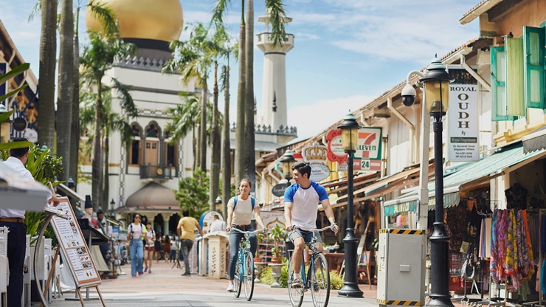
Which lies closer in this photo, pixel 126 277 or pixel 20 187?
pixel 20 187

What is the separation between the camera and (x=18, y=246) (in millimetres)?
9031

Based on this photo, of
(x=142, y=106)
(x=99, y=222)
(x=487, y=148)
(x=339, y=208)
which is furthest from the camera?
(x=142, y=106)

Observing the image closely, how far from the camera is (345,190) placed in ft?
88.5

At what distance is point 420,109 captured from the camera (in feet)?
78.7

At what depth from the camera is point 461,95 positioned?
693 inches

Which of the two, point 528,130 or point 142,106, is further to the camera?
point 142,106

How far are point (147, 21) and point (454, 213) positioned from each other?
5098 centimetres

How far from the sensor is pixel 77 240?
33.6ft

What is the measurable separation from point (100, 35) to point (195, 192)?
1471 centimetres

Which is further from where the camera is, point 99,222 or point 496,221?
point 99,222

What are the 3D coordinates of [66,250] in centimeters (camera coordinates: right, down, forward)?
(-223, 105, 993)

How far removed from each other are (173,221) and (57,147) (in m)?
52.1

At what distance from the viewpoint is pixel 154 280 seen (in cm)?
2198

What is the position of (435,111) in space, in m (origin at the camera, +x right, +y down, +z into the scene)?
(2.34, -0.60, 13.18)

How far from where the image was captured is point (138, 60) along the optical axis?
69000 mm

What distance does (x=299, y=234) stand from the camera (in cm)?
1145

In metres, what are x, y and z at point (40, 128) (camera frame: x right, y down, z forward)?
(-5.42, -0.60, 21.42)

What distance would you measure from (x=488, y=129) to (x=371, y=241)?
7.86m

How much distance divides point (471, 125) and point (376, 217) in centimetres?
921

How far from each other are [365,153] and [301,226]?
47.3 feet

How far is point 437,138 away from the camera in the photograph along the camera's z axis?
1292 centimetres

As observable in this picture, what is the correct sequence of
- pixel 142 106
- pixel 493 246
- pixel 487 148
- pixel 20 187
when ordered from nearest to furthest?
pixel 20 187 → pixel 493 246 → pixel 487 148 → pixel 142 106
